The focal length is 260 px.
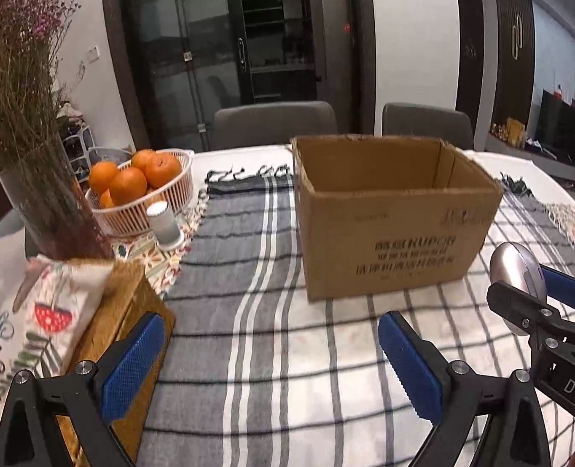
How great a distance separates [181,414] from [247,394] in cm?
7.4

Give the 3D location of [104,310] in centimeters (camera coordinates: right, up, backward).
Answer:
(-17.3, -7.3, -19.4)

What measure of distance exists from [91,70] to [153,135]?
27.28 inches

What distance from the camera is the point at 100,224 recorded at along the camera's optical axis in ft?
1.36

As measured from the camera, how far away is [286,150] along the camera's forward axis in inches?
26.28

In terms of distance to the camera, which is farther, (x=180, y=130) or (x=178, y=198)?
(x=180, y=130)

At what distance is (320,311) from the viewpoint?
11.62 inches

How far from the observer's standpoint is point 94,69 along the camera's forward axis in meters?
1.06

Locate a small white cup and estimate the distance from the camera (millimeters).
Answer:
[164, 223], 366 millimeters

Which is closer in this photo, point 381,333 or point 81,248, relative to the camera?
point 381,333

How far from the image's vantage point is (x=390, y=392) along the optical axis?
8.31 inches

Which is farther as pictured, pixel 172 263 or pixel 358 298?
pixel 172 263

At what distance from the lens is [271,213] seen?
1.474 feet

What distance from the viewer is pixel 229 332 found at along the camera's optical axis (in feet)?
0.91

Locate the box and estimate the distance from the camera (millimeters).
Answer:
(392, 223), 229 millimeters

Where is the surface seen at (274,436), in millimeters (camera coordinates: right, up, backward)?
(-9, -189, -186)

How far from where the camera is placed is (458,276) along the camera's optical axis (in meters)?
0.30

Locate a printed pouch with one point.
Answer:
(49, 318)

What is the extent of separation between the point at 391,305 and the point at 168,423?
0.943 ft

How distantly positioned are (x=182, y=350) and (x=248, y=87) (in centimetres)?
150.3
